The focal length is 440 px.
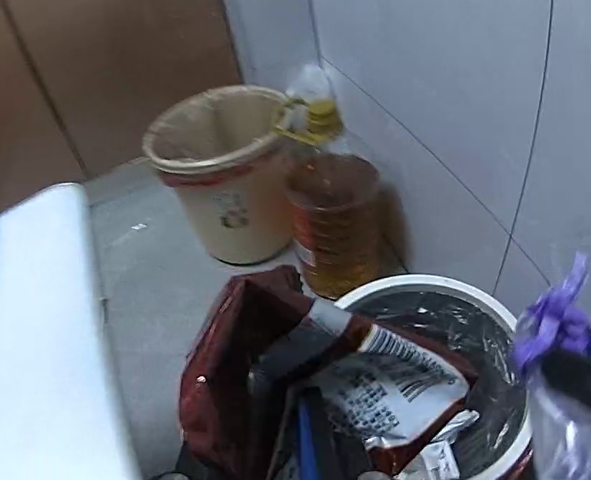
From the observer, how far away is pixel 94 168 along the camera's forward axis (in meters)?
1.046

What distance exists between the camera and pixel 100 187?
1.091 meters

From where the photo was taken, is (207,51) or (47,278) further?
(207,51)

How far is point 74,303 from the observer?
0.832 ft

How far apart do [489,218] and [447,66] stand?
183mm

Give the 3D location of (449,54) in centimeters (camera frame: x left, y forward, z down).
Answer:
(-17.2, 44.1, -21.0)

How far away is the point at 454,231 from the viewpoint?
58.1 centimetres

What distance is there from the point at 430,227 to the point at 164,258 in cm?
57.1

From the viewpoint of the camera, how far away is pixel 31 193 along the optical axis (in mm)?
1015

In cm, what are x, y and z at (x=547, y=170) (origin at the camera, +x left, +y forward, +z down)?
(-23.3, 35.6, -6.9)

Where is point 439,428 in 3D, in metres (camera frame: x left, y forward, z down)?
(-0.045, 0.119, 0.056)

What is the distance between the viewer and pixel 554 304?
16.1cm

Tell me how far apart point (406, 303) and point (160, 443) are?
0.461 metres

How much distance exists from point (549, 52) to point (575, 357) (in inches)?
10.81

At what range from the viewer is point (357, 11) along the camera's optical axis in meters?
0.615

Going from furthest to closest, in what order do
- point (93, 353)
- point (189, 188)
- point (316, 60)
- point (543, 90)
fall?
point (316, 60) > point (189, 188) > point (543, 90) > point (93, 353)

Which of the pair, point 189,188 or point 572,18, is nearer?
point 572,18

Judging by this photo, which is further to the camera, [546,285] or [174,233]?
[174,233]

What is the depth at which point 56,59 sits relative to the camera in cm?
83.0

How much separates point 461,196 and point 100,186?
91.9 cm

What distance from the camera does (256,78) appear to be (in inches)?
34.42

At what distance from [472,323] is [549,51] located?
0.982 feet

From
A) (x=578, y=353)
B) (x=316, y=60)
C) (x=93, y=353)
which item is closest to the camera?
(x=578, y=353)
